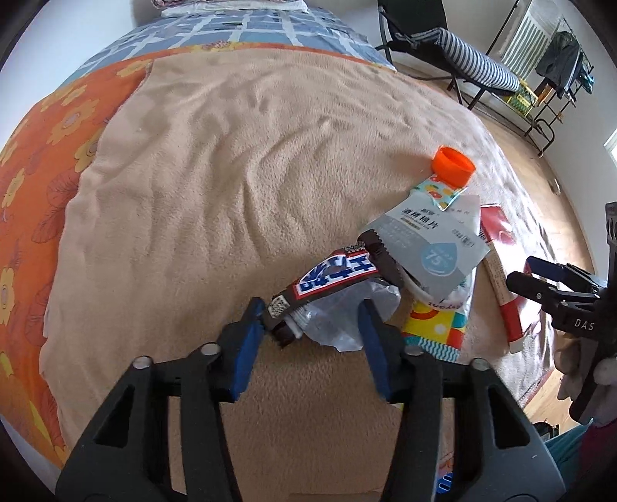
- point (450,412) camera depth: 12 centimeters
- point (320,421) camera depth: 11 centimeters
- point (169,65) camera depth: 22 centimeters
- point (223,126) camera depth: 18 centimeters
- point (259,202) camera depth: 16 centimeters
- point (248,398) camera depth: 11 centimeters
